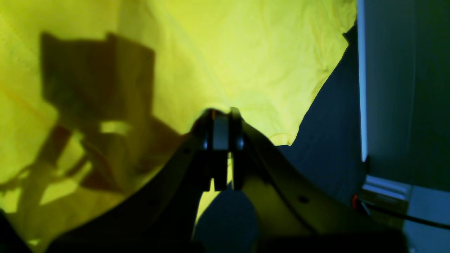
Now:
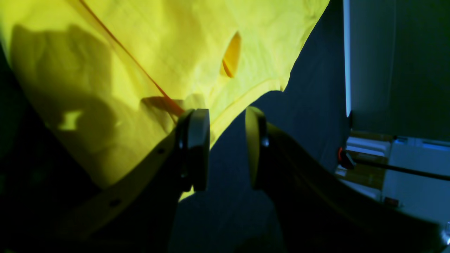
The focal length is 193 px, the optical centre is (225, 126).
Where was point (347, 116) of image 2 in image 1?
[363, 160]
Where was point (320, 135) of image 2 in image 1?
[331, 185]
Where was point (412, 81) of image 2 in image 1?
[435, 132]
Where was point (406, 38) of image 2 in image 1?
[427, 88]
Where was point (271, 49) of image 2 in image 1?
[279, 105]
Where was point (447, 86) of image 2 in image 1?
out of view
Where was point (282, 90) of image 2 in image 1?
[290, 144]
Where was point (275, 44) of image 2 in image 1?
[283, 100]
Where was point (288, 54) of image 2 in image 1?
[298, 108]
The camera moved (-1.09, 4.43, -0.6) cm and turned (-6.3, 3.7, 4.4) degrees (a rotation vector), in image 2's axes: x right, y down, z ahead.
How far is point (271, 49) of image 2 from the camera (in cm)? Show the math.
Match in image 1: (279, 105)
Lens distortion: small
With the camera's turn undone = (279, 105) rotated by (6.3, -3.7, -4.4) degrees = (264, 80)
Shift in y = 80 − 49 = 31 px
Pixels from centre = 80 − 126 = -46 px
Depth = (focal length × move down − pixels from centre × move ahead) ÷ shift = (193 × 4.43 − (-46) × (-0.6)) ÷ 31 = (854.99 − 27.6) ÷ 31 = 827.39 ÷ 31 = 26.7 cm
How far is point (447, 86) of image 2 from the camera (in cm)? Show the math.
Match in image 1: out of view, so can't triangulate
Depth by eye ≈ 49.1 cm
